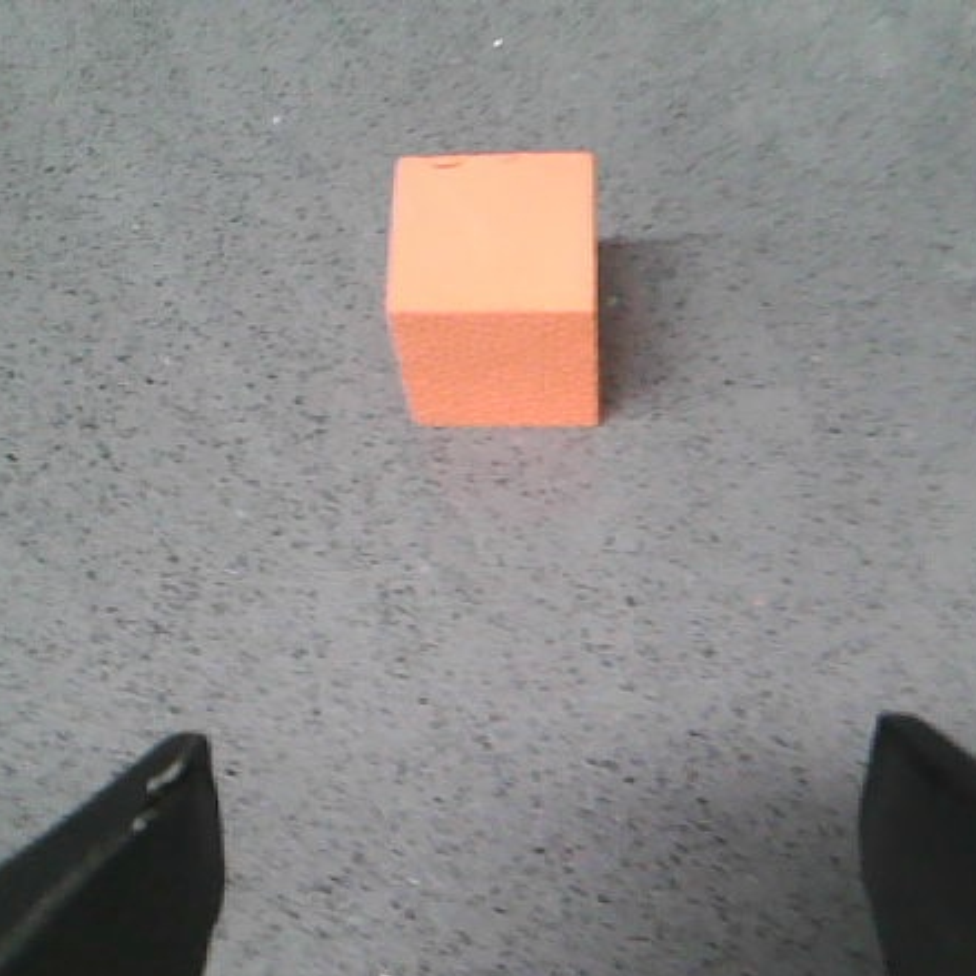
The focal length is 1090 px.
Depth estimate for the orange cube at (492, 290), please.
[a] 63.9 cm
[b] 30.6 cm
[c] 133.6 cm
[d] 279.1 cm
-> [b]
How far do I need to slide sideways to line up with the orange cube at (492, 290)?
-> left 1.7 cm
What's the image-vertical offset of the orange cube at (492, 290) from the gripper's line in the wrist camera?
[a] up 2.1 cm
[b] down 2.1 cm
-> [a]
